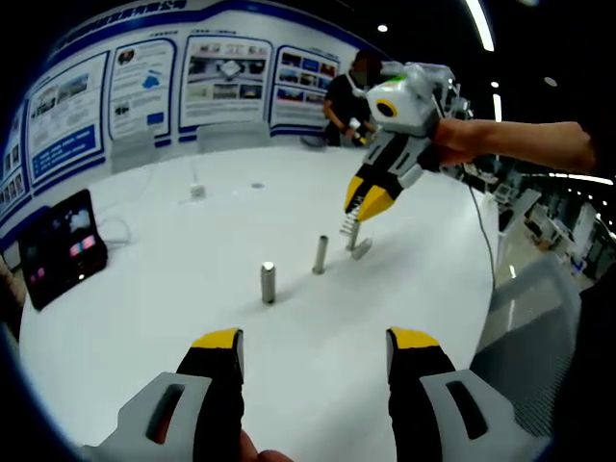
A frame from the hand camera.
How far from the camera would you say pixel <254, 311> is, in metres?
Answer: About 0.219 metres
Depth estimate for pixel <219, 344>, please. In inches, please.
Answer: About 3.1 inches
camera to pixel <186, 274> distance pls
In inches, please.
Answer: About 9.6 inches
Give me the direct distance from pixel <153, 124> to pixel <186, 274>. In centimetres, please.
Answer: About 200.4 centimetres
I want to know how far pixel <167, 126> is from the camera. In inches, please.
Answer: About 54.8 inches
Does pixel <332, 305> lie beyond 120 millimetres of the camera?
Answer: Yes
